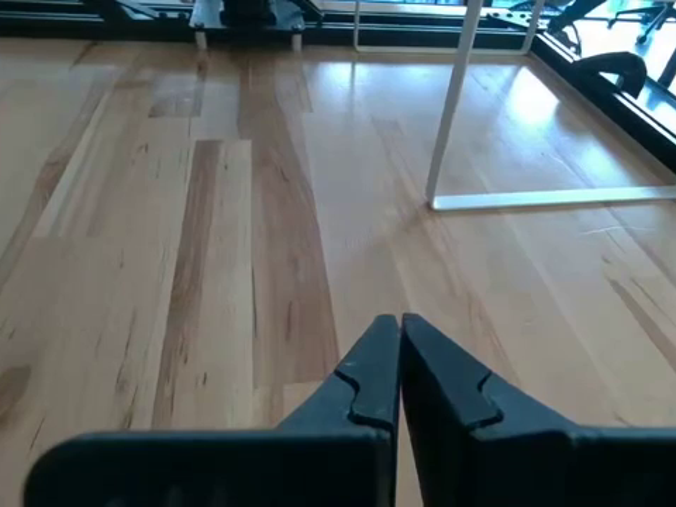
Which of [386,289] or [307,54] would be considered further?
[307,54]

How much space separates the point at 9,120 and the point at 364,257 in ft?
1.042

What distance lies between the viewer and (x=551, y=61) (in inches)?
21.59

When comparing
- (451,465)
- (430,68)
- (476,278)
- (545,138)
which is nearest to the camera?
(451,465)

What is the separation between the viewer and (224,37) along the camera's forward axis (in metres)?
0.518

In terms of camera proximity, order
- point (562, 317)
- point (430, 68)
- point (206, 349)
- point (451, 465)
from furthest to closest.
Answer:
point (430, 68), point (562, 317), point (206, 349), point (451, 465)

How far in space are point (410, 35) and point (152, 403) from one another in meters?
0.513

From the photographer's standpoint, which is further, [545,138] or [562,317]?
[545,138]

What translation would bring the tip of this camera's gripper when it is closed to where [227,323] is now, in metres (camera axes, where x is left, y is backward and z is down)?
(0.074, -0.140, 0.017)

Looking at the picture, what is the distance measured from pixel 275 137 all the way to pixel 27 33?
33.7cm

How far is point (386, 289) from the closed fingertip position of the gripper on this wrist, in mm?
163

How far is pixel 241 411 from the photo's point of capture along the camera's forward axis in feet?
0.696

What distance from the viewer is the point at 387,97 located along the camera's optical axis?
1.503 feet

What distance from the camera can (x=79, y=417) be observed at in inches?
8.16

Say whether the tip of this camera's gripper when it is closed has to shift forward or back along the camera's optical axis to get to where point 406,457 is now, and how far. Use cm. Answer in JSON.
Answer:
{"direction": "forward", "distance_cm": 9.2}

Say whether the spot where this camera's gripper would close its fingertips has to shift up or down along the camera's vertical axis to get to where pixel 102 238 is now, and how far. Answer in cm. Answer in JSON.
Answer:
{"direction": "up", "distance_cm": 2.9}

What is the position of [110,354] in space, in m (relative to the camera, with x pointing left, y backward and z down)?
(0.111, -0.232, 0.049)

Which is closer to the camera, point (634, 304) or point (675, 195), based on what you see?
point (634, 304)

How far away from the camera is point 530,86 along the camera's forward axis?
50.5 cm

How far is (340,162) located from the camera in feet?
1.208

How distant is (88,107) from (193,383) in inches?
11.96

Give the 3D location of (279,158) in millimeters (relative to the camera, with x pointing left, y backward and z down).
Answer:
(45, -368, -75)

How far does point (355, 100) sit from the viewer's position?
0.451 m

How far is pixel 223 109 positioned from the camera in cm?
42.2

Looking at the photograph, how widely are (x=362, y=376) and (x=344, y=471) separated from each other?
0.123 feet

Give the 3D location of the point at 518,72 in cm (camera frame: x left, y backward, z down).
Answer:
(-21.1, -53.0, -21.1)

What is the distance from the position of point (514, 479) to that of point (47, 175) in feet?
1.226
